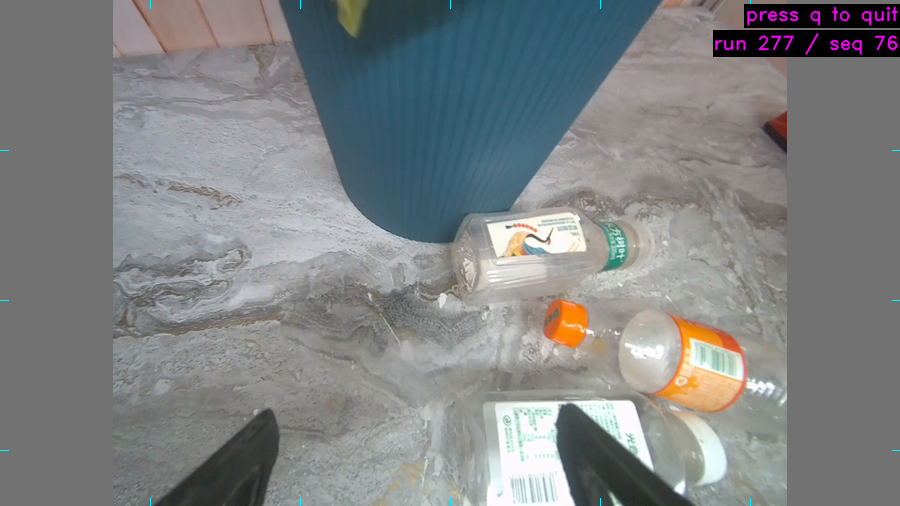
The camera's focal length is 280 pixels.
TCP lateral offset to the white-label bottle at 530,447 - 2.7 inches to the right
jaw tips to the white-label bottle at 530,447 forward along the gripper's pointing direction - 1.7 inches
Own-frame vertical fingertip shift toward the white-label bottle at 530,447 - Down
